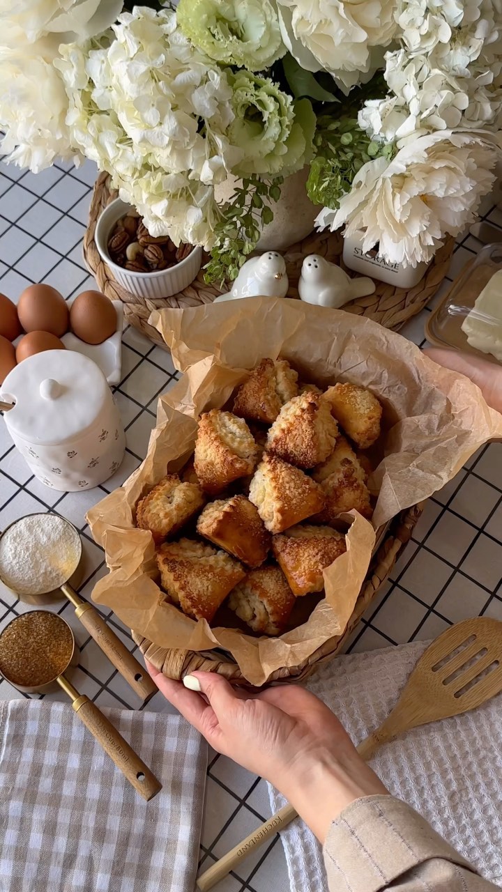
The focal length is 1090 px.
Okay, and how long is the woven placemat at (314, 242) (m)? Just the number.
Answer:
0.347
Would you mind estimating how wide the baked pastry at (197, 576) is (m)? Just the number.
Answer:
0.068
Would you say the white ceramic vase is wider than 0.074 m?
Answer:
yes
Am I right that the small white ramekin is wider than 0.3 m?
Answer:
no
